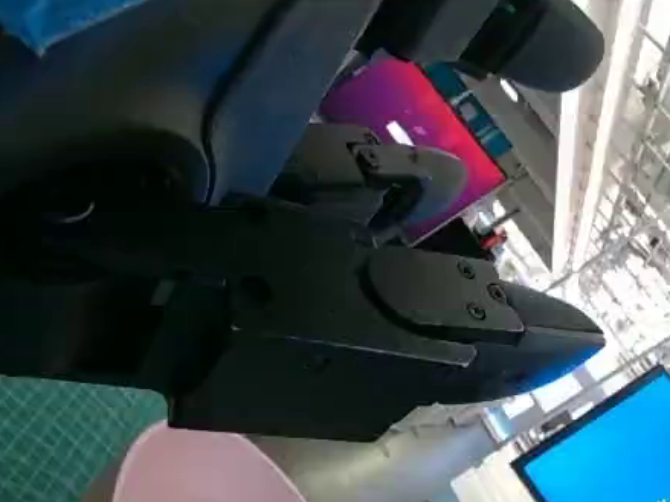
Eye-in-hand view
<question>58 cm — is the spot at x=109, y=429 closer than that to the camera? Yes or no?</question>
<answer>Yes.</answer>
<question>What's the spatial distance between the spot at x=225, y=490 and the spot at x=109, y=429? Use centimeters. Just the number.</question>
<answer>9.9</answer>
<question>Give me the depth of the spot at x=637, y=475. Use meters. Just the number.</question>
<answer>1.098</answer>
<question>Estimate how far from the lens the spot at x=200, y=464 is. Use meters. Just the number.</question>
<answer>0.325</answer>
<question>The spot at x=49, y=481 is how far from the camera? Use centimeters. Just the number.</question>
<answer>31.8</answer>
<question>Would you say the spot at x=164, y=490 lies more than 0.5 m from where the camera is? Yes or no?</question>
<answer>No.</answer>
